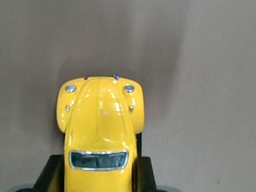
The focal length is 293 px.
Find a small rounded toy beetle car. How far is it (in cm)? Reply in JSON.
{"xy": [99, 168], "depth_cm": 14.6}
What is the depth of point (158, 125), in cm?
17.4
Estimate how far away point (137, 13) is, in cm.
16.4
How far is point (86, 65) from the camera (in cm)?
16.8
